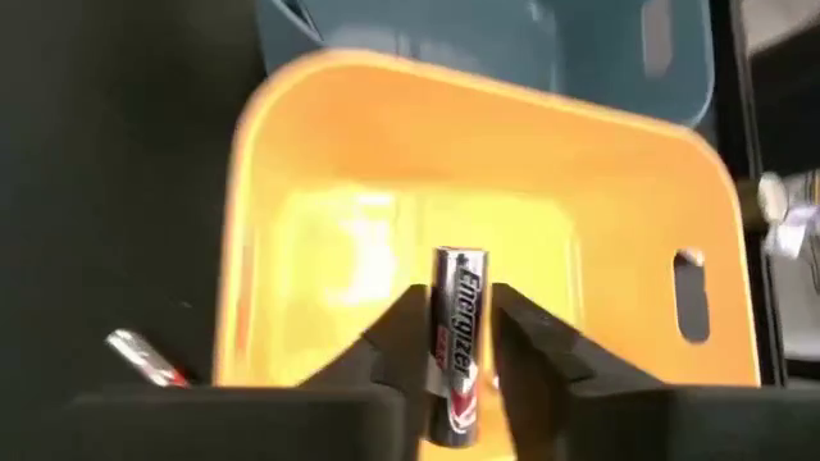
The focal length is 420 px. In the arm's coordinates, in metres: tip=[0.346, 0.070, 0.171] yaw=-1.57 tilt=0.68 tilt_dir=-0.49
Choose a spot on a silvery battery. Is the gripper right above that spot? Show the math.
Silvery battery: at (458, 336)
Going straight down, the gripper lands at: (453, 303)
Error right in the image ≈ -0.006 m
Error up in the image ≈ -0.008 m
Image right, in the arm's axes = (cos(yaw), sin(yaw)) = (cos(-1.57), sin(-1.57)) = (0.001, -1.000)
Image up, in the arm's axes = (-sin(yaw), cos(yaw)) = (1.000, 0.001)
Move = error right × image right + error up × image up = -0.006 × (0.001, -1.000) + (-0.008) × (1.000, 0.001) = (-0.008, 0.006) m
Target = tip + move = (0.346, 0.070) + (-0.008, 0.006) = (0.338, 0.076) m
Distance to move = √((-0.008)² + 0.006²) = 0.010 m
Lined up (within 0.02 m)? 0.010 < 0.02, so yes
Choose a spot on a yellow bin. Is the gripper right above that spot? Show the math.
Yellow bin: at (295, 231)
Going straight down, the gripper lands at: (453, 303)
Error right in the image ≈ -0.030 m
Error up in the image ≈ 0.048 m
Image right, in the arm's axes = (cos(yaw), sin(yaw)) = (cos(-1.57), sin(-1.57)) = (0.001, -1.000)
Image up, in the arm's axes = (-sin(yaw), cos(yaw)) = (1.000, 0.001)
Move = error right × image right + error up × image up = -0.030 × (0.001, -1.000) + 0.048 × (1.000, 0.001) = (0.048, 0.030) m
Target = tip + move = (0.346, 0.070) + (0.048, 0.030) = (0.394, 0.100) m
Distance to move = √(0.048² + 0.030²) = 0.057 m
Lined up (within 0.02 m)? 0.057 ≥ 0.02, so no
